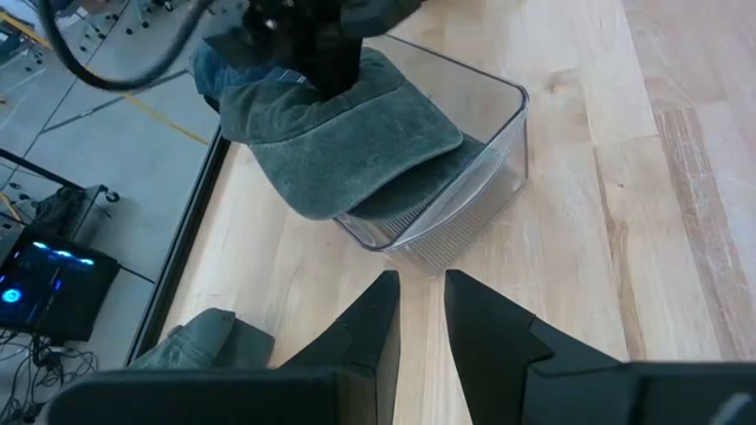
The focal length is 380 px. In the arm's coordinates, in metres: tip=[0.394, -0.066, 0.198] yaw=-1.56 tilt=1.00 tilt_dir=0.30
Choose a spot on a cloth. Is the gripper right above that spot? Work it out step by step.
Cloth: pixel (216, 342)
Spot straight below the gripper: (516, 391)
Gap right in the image ≈ -0.243 m
Gap up in the image ≈ 0.051 m
Image right, in the arm's axes = (cos(yaw), sin(yaw)) = (cos(-1.56), sin(-1.56)) = (0.011, -1.000)
Image up, in the arm's axes = (-sin(yaw), cos(yaw)) = (1.000, 0.011)
Move = gap right × image right + gap up × image up = -0.243 × (0.011, -1.000) + 0.051 × (1.000, 0.011) = (0.048, 0.244) m
Goal = tip + move = (0.394, -0.066) + (0.048, 0.244) = (0.442, 0.178) m
Distance to move = √(0.048² + 0.244²) = 0.249 m
Lined up (within 0.02 m)? 0.249 ≥ 0.02, so no
